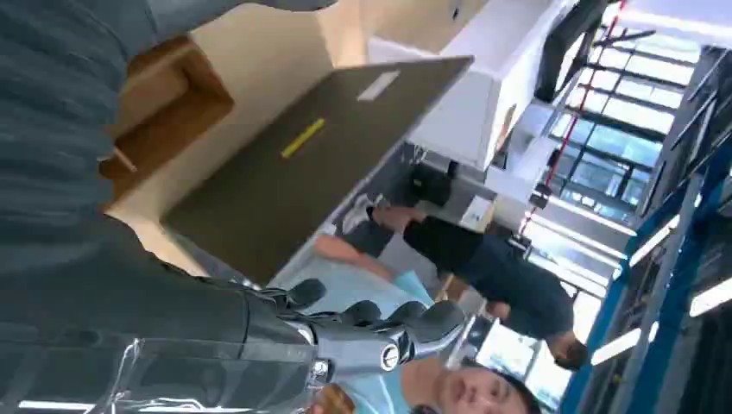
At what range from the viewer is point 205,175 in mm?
505

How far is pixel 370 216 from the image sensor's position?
8.329 feet

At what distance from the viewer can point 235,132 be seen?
0.510 m

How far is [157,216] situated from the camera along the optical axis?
474 millimetres

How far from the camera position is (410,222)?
236.9 centimetres
